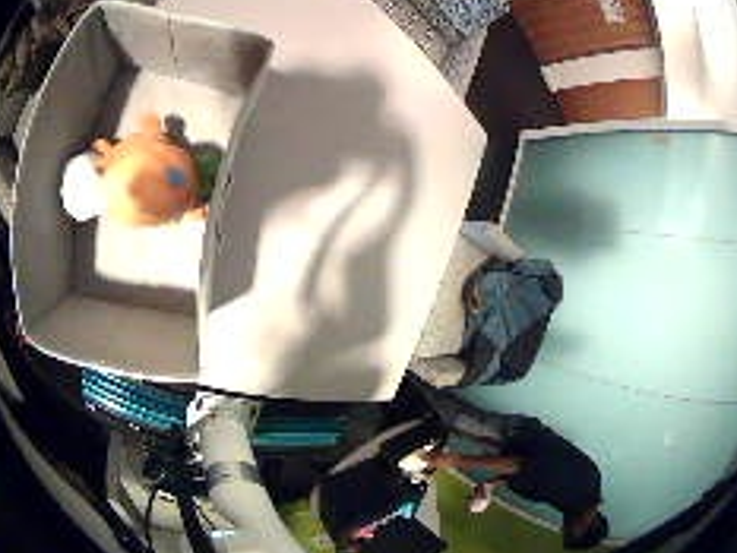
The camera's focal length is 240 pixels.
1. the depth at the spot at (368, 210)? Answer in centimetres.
I'd estimate 43.4 centimetres.
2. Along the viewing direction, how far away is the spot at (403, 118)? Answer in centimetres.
42.1 centimetres, roughly.
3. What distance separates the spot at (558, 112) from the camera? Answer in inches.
124.6 inches.
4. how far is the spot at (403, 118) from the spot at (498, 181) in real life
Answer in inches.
roughly 87.8 inches
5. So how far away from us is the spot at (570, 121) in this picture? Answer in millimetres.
Its depth is about 3112 millimetres.
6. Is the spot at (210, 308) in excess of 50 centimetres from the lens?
Nope.
